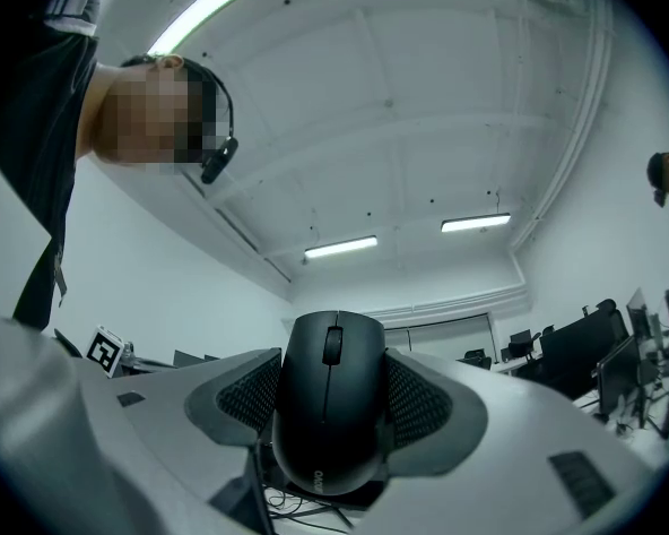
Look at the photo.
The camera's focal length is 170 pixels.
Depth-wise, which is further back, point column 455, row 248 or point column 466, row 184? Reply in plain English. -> Point column 455, row 248 lies farther out.
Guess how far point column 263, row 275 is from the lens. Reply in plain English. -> About 357 cm.
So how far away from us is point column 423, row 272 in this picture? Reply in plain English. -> It's about 347 cm away.
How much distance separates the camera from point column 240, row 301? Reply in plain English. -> That's 265 cm.
